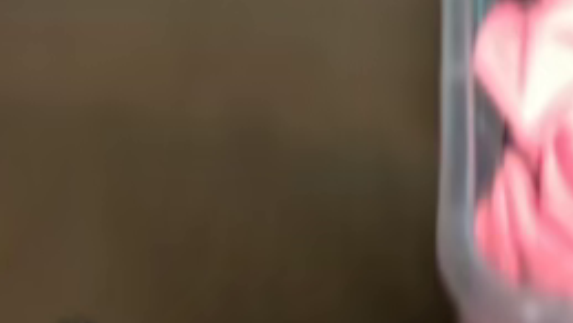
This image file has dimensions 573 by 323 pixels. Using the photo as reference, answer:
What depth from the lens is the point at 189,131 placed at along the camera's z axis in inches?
15.38

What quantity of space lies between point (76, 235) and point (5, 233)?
0.101 feet

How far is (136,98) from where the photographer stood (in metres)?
0.407

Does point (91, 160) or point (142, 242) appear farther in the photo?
point (91, 160)

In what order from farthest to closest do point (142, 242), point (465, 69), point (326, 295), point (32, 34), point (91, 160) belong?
point (32, 34) > point (91, 160) > point (142, 242) > point (326, 295) > point (465, 69)

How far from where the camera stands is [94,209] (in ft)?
1.200

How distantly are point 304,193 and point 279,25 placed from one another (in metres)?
0.123

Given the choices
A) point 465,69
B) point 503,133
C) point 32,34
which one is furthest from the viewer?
point 32,34

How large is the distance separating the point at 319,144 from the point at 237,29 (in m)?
0.100

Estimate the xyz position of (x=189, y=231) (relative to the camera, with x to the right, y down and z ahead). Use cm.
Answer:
(-4.3, 3.2, 35.5)

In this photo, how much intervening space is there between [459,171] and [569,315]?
0.053 meters

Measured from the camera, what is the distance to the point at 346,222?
351 millimetres

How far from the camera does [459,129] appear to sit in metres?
0.217

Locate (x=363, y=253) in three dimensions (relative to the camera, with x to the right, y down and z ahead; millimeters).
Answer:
(37, 43, 340)

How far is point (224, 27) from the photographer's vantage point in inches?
17.22

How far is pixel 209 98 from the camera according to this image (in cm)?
40.4

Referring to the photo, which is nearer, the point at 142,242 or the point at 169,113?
the point at 142,242

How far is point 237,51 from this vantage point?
1.391ft

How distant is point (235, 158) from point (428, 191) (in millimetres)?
99

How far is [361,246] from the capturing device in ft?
1.124

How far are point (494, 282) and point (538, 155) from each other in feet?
0.241

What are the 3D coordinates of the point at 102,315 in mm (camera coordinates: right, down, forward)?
(-75, 64, 333)

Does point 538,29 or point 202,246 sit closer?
point 538,29
